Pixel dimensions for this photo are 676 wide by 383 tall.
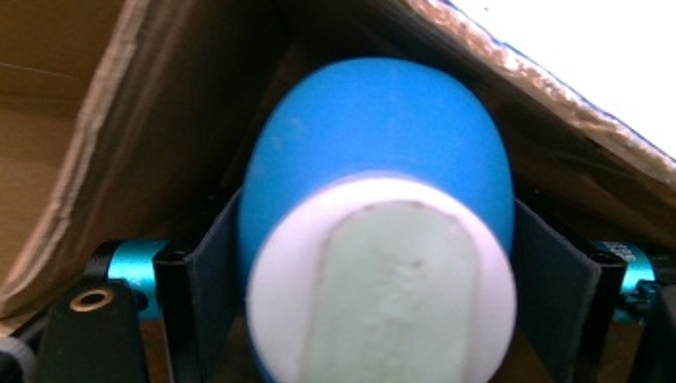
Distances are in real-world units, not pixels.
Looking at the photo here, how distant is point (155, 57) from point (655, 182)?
9.7cm

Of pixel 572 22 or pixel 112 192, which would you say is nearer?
pixel 112 192

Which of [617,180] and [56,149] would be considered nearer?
[617,180]

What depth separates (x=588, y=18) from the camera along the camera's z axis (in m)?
0.222

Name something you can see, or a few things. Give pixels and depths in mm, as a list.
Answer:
- white cap (387, 310): 63 mm

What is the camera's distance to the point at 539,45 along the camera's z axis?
225 mm

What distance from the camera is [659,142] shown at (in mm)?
231

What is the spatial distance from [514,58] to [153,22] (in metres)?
0.064

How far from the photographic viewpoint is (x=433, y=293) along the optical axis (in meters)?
0.063

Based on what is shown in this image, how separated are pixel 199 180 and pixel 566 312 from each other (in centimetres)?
15.1

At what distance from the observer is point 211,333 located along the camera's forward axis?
79 mm

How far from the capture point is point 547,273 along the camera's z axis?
3.29 inches

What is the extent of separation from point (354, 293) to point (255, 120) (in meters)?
0.183

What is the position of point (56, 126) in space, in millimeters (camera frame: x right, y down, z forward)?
(-127, -29, 187)

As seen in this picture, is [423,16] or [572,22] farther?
[572,22]

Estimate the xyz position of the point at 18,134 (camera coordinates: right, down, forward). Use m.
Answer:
(-0.122, -0.022, 0.158)

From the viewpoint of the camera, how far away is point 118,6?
0.739 feet

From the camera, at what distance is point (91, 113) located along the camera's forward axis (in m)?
0.074
